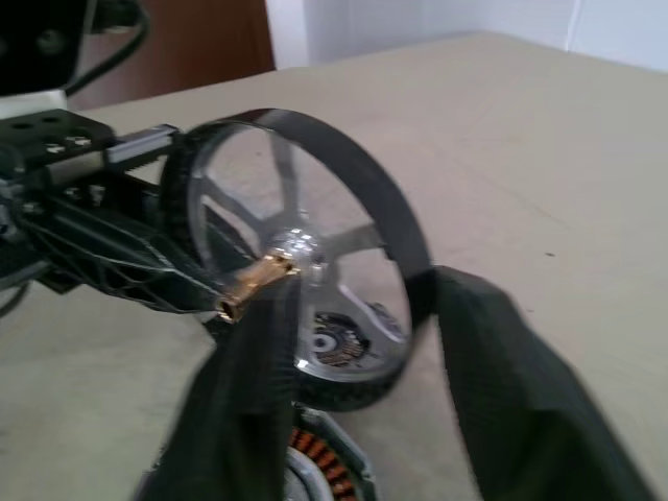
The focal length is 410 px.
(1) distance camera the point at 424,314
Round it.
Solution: 9 centimetres
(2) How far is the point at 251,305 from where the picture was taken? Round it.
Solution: 8 centimetres
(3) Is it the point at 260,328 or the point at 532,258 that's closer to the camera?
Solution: the point at 260,328
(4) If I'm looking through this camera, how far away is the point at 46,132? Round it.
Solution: 14 centimetres
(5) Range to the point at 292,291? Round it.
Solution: 8 centimetres
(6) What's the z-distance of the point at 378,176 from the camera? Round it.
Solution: 9 centimetres
